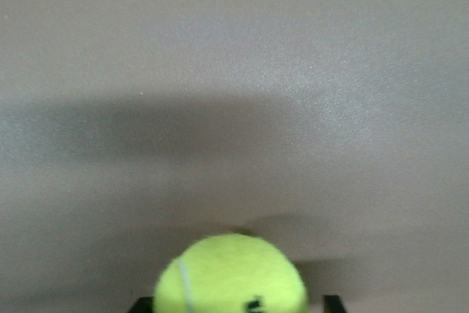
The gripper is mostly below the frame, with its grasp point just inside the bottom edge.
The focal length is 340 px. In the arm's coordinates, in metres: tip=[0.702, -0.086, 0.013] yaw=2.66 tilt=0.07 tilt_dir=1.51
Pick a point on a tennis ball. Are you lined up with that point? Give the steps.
Tennis ball: pixel (230, 303)
Going straight down, the gripper lands at: (240, 307)
Gap right in the image ≈ -0.002 m
Gap up in the image ≈ 0.026 m
Image right, in the arm's axes = (cos(yaw), sin(yaw)) = (cos(2.66), sin(2.66)) = (-0.886, 0.463)
Image up, in the arm's axes = (-sin(yaw), cos(yaw)) = (-0.463, -0.886)
Move = gap right * image right + gap up * image up = -0.002 * (-0.886, 0.463) + 0.026 * (-0.463, -0.886) = (-0.010, -0.024) m
Target = tip + move = (0.702, -0.086) + (-0.010, -0.024) = (0.692, -0.110) m
Length of the move = sqrt((-0.010)^2 + (-0.024)^2) = 0.026 m
Lined up (within 0.02 m)? 0.026 >= 0.02, so no
